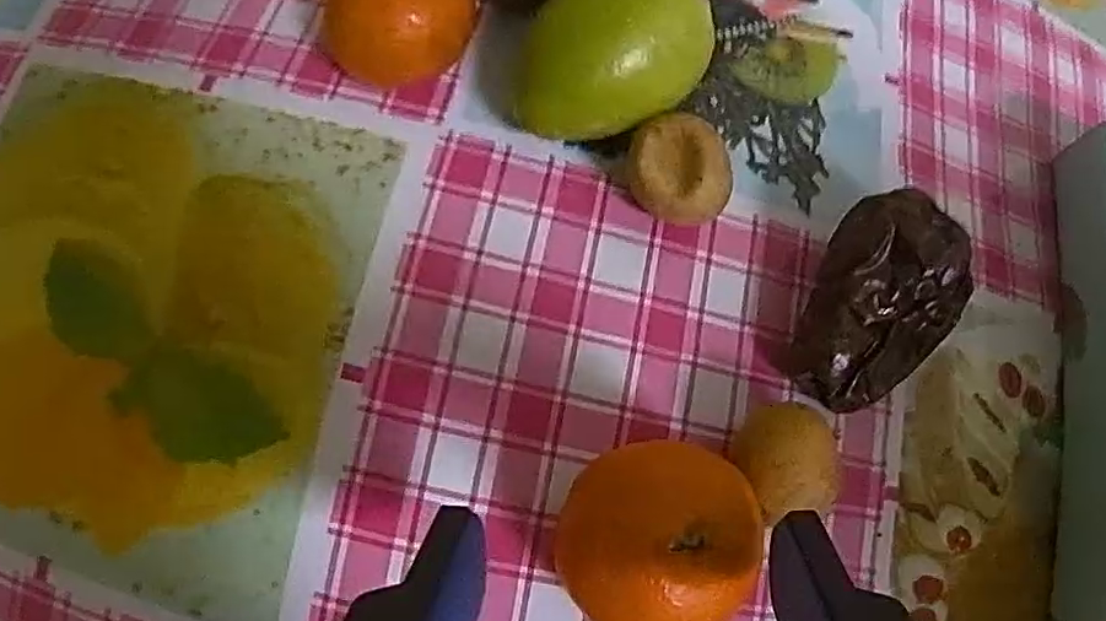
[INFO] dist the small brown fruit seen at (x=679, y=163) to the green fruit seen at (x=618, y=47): 2.9 centimeters
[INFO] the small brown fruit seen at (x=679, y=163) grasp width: 2.3 centimeters
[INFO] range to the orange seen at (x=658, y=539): 12.6 centimeters
